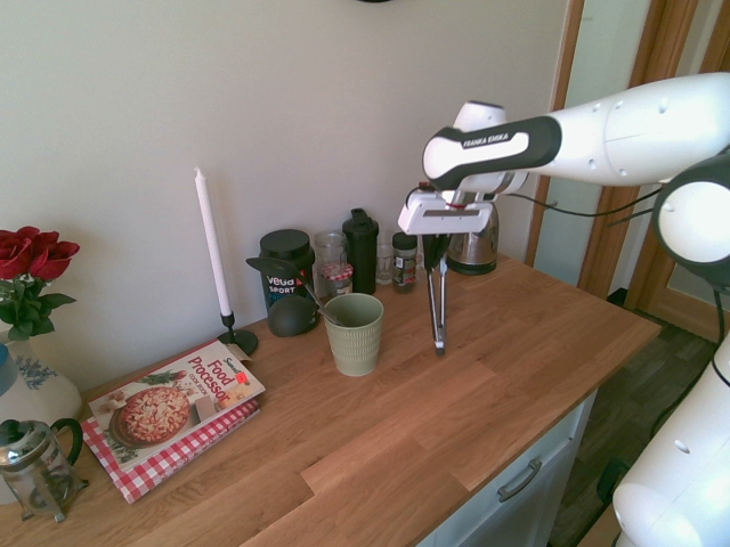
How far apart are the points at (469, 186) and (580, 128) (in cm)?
20.9
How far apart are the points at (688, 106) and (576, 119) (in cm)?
11.5
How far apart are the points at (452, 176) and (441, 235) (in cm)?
23.8
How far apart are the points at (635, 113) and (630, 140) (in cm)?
2.7
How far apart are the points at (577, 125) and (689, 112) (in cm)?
11.4
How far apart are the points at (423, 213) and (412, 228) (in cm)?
3.4
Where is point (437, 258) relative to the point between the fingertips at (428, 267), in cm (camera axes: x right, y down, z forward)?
1.6, -1.9, -2.1
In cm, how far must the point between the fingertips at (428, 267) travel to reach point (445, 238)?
7.7
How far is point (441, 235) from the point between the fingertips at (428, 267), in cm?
8.5
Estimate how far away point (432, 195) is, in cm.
82.3
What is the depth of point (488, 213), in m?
0.90
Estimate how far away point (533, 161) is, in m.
0.55
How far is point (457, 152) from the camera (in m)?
0.65
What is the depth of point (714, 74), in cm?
41.6
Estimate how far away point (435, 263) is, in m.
0.94
